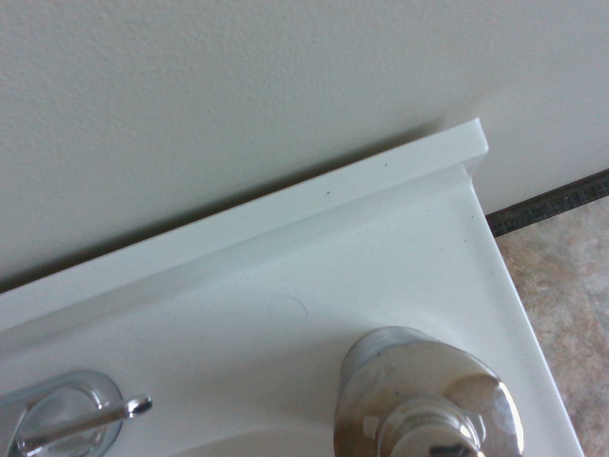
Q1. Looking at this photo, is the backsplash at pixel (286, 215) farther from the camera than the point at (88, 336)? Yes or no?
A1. No.

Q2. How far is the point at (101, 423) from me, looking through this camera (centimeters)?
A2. 25.8 centimeters.

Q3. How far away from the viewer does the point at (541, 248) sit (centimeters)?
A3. 132.1 centimeters.

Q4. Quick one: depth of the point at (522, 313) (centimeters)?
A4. 32.1 centimeters.

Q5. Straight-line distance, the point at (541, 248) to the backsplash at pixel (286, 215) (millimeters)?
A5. 1177 millimeters.

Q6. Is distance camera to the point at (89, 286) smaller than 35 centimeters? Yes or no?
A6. Yes.

